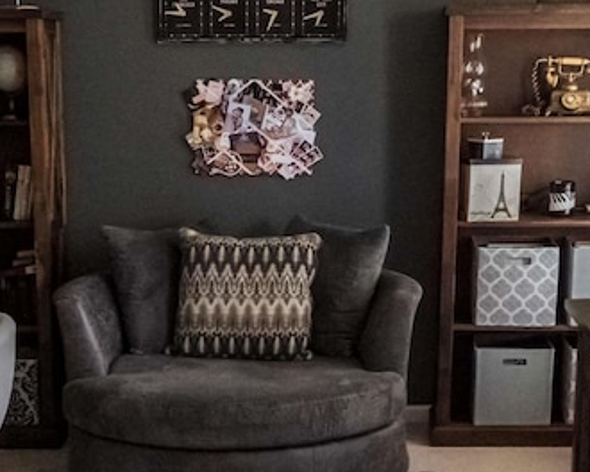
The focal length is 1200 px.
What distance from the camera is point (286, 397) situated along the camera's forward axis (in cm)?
388

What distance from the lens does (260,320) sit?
4436mm

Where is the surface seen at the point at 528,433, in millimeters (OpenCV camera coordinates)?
(911, 773, 4729)

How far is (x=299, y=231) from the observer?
15.6 ft

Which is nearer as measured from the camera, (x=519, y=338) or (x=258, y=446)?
(x=258, y=446)

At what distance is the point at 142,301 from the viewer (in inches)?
179

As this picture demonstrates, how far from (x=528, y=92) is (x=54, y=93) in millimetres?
1907

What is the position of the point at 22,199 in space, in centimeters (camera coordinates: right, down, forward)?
(-108, -15, 474)

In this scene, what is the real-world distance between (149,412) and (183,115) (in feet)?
4.95

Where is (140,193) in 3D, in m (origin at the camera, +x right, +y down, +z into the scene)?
(-0.64, -0.17, 4.96)

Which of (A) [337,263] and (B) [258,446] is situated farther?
(A) [337,263]

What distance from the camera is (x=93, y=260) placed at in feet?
16.5

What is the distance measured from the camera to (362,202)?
4956mm

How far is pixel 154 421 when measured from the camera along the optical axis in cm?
385

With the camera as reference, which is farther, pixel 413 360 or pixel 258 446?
pixel 413 360

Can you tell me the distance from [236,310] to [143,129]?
3.14 ft

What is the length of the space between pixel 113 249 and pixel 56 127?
596mm

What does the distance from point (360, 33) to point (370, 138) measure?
426 millimetres

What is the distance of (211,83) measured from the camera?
4878 mm

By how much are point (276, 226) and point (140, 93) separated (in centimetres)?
78

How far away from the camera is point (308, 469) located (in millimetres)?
3896
